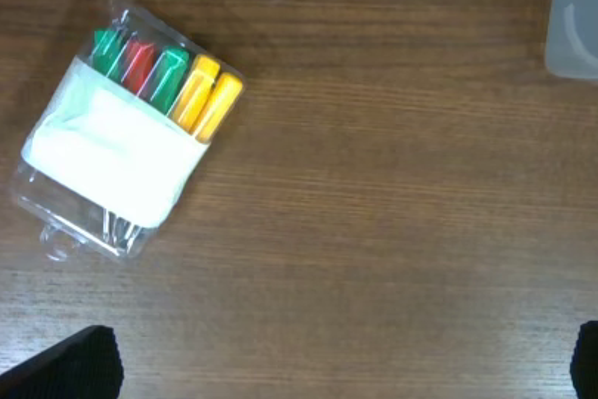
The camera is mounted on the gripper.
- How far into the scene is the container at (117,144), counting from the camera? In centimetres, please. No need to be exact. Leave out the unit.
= 22
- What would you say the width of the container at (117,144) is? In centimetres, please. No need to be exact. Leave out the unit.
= 7
